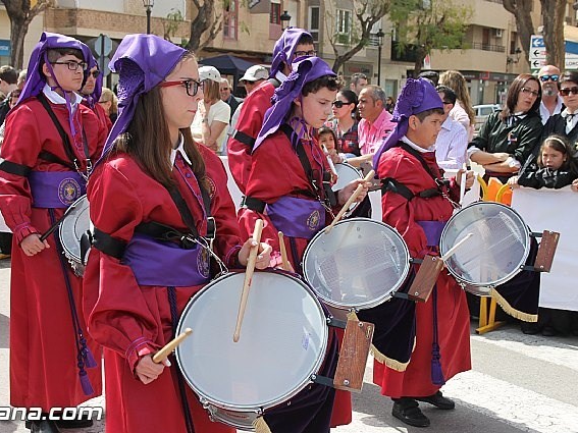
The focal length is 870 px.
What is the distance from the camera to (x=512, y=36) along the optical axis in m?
61.6

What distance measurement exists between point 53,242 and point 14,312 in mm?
454

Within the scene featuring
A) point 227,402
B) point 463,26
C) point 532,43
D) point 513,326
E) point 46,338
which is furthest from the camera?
point 463,26

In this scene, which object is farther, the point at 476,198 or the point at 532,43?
the point at 532,43

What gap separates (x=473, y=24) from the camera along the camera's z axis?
5772 centimetres

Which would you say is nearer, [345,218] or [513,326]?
[345,218]

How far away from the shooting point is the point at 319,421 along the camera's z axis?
9.71 ft

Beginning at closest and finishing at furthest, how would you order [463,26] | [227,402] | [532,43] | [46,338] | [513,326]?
[227,402]
[46,338]
[513,326]
[532,43]
[463,26]

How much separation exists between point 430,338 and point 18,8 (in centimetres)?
2024

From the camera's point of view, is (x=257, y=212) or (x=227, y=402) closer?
(x=227, y=402)

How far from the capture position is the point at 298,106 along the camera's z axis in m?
4.59

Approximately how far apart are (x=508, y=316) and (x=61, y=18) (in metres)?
27.3

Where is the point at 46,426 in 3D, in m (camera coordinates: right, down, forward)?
(-1.28, 1.11, 4.58)

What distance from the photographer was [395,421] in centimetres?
512

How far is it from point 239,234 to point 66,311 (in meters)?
1.51

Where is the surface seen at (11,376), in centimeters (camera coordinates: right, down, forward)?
(-148, 86, 465)

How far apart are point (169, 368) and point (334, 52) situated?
4451 centimetres

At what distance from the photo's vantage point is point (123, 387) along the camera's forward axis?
305 cm

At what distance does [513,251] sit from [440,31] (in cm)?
4621

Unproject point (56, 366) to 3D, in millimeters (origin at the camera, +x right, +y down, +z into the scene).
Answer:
(-1207, 778, 4510)

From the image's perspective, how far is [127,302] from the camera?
295 cm

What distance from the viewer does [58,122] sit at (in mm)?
4604

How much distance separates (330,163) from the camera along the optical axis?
4898 mm
